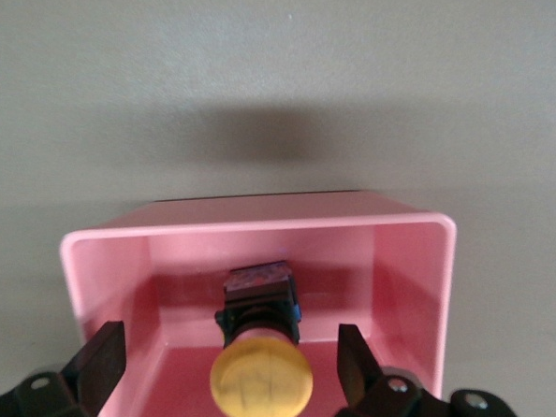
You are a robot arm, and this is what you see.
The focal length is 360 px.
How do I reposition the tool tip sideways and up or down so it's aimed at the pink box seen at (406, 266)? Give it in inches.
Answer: right by 3.2 in; up by 1.1 in
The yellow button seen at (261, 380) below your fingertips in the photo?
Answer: yes
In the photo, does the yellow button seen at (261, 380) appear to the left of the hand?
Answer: no
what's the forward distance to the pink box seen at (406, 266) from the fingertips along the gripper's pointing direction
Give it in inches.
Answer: 0.4 in
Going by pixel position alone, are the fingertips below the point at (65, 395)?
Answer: no
